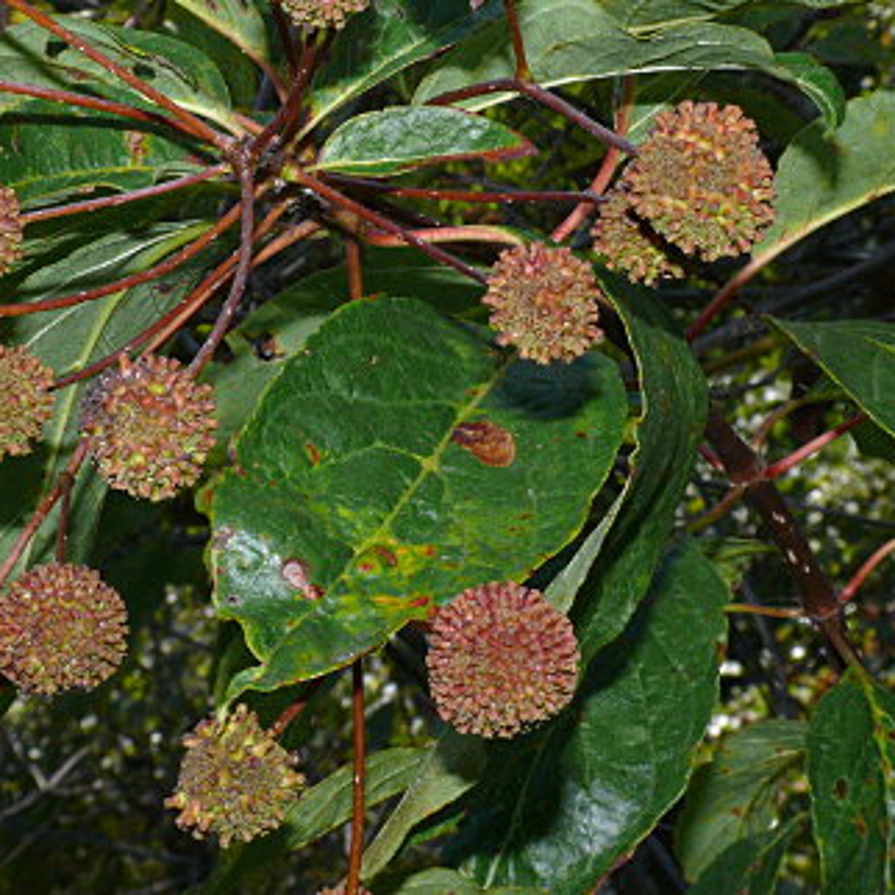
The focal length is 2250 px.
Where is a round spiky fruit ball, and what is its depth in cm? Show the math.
Pixel: (704, 179)
Edge pixels: (671, 109), (732, 254)
Size in pixels = sqrt((732 - 671)**2 + (254 - 109)**2) = 157 px
Physical size ~ 2.1 cm
Distance from the camera = focal length * physical size / size in pixels = 2250 * 2.1 / 157 = 30.1 cm
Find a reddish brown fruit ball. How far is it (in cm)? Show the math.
Pixel: (501, 660)
Edge pixels: (448, 721), (548, 604)
Size in pixels = sqrt((548 - 448)**2 + (721 - 604)**2) = 154 px
Physical size ~ 1.9 cm
Distance from the camera = focal length * physical size / size in pixels = 2250 * 1.9 / 154 = 27.8 cm
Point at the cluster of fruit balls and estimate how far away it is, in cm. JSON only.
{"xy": [151, 393], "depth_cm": 30.2}
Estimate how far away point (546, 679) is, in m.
0.283
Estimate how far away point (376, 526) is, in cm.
28.8
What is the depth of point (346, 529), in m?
0.286
